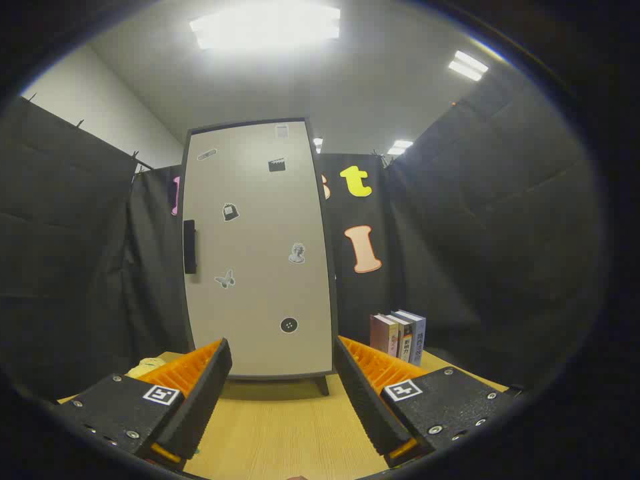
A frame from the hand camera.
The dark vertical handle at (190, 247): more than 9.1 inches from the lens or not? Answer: Yes
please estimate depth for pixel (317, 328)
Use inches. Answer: 17.2 inches
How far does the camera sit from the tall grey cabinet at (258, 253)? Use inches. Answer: 17.8 inches
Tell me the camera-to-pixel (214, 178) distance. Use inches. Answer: 18.3 inches
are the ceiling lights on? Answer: yes, they're lit
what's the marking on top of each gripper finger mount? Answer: a black and white square tag
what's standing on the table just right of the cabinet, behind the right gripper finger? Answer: a few upright books
